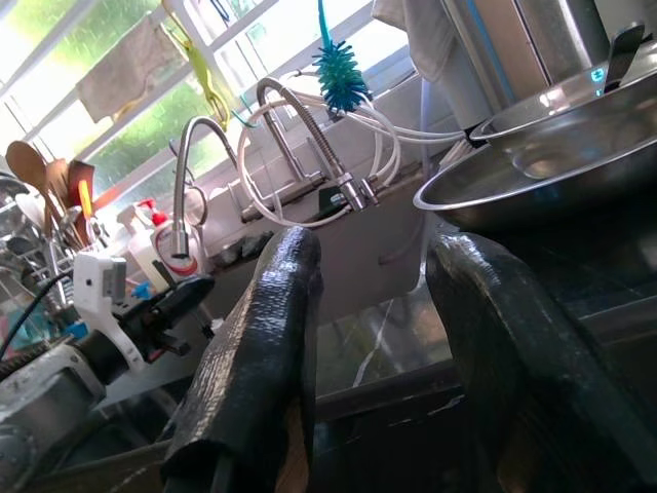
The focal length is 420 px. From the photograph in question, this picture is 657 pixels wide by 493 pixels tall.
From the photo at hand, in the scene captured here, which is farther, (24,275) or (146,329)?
(24,275)

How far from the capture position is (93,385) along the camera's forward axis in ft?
1.059

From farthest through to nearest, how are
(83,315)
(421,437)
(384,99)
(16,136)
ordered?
(16,136) → (384,99) → (83,315) → (421,437)

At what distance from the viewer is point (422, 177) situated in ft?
1.951

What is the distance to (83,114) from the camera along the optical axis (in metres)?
0.865

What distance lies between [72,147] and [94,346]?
0.750 meters

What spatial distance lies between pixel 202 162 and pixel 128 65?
22.3 centimetres

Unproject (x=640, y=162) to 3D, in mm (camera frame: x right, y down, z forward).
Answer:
(137, -33, 174)

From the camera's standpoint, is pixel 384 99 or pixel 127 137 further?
pixel 127 137

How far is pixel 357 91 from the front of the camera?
1.708ft

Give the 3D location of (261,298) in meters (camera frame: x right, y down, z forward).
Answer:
(-0.011, 0.010, 0.067)

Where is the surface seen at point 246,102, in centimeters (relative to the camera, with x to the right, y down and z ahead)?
(-14.5, -25.0, 73.4)

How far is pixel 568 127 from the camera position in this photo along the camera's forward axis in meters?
0.228

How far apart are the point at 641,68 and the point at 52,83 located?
1.027 meters

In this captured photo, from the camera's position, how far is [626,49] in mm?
252

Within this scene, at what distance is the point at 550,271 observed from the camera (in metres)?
0.175

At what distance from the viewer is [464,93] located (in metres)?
0.475

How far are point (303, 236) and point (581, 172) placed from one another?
0.150 meters

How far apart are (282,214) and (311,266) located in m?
0.622

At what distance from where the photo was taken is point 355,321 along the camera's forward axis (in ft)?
0.774

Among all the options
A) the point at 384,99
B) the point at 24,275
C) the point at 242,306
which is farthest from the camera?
the point at 24,275

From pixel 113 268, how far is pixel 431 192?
0.862 feet

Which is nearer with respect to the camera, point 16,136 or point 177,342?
point 177,342
